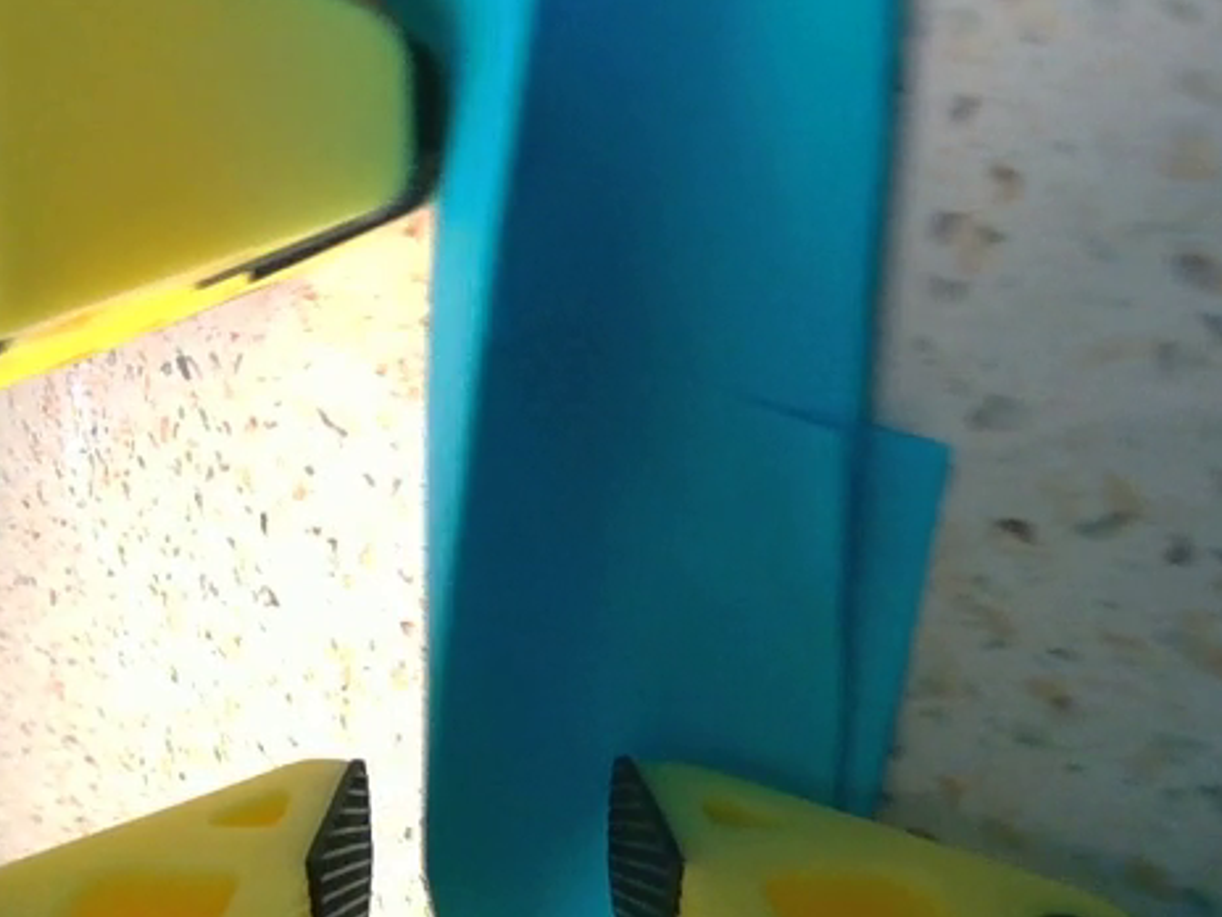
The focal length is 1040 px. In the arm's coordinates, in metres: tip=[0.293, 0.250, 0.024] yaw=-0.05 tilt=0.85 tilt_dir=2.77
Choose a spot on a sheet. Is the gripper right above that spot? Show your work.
Sheet: pixel (683, 312)
Where the gripper would land: (525, 791)
Offset right in the image ≈ 0.011 m
Offset up in the image ≈ 0.045 m
Image right, in the arm's axes = (cos(yaw), sin(yaw)) = (cos(-0.05), sin(-0.05)) = (0.999, -0.050)
Image up, in the arm's axes = (-sin(yaw), cos(yaw)) = (0.050, 0.999)
Move = offset right × image right + offset up × image up = 0.011 × (0.999, -0.050) + 0.045 × (0.050, 0.999) = (0.013, 0.044) m
Target = tip + move = (0.293, 0.250) + (0.013, 0.044) = (0.306, 0.294) m
Length of the move = √(0.013² + 0.044²) = 0.046 m
Lined up (within 0.02 m)? 0.046 ≥ 0.02, so no
